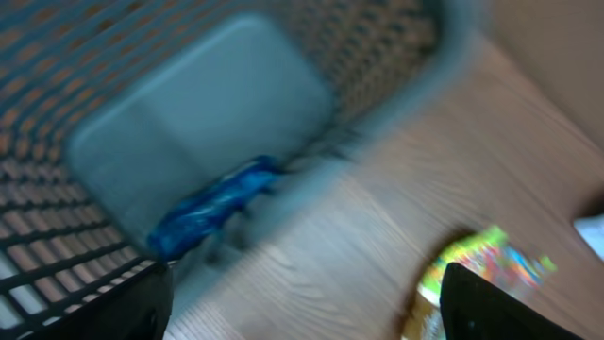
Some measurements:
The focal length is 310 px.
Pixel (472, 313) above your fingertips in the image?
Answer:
No.
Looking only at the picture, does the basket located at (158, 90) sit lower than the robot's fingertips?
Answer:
No.
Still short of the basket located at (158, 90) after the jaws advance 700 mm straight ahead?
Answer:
no
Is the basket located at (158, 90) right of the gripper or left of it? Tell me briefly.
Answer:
The lateral correction needed for the basket located at (158, 90) is to the left.
